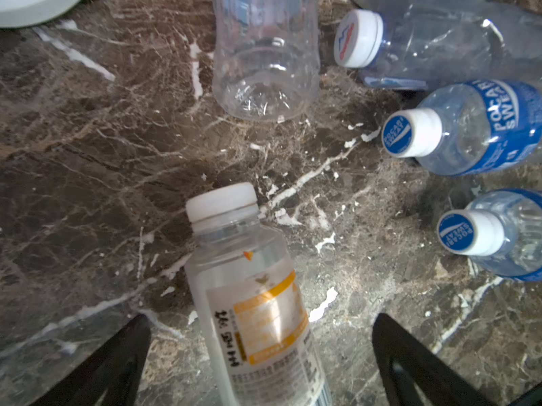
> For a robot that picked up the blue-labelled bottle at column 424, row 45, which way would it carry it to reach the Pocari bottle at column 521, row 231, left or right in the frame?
Right
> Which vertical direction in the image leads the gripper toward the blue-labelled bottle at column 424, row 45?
Up
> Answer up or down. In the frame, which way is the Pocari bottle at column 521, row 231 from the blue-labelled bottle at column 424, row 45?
Down
